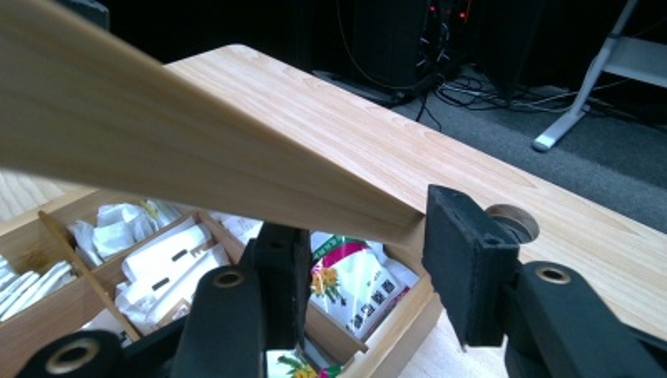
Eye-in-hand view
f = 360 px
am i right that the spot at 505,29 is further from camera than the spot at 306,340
Yes.
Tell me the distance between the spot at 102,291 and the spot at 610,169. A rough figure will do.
~176 centimeters.
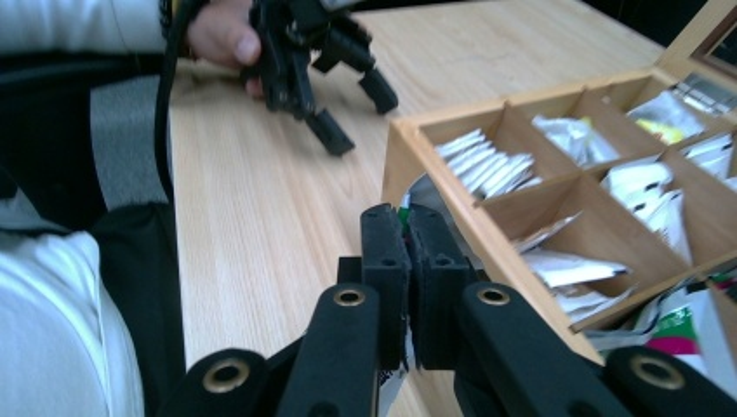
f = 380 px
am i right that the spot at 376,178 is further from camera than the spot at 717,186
Yes.
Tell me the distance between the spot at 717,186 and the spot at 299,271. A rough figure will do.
~25 centimeters.
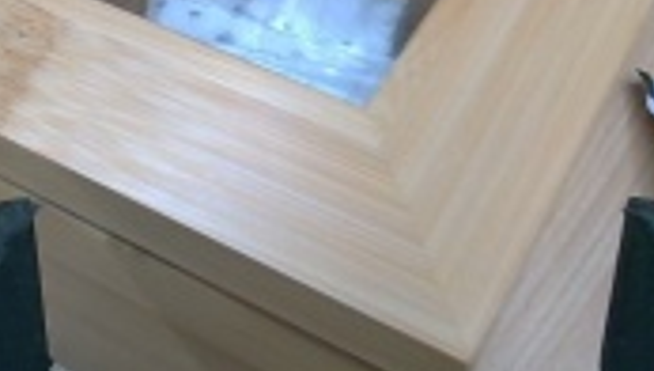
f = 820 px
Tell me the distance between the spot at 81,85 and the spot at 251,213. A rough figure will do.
~3 centimeters.
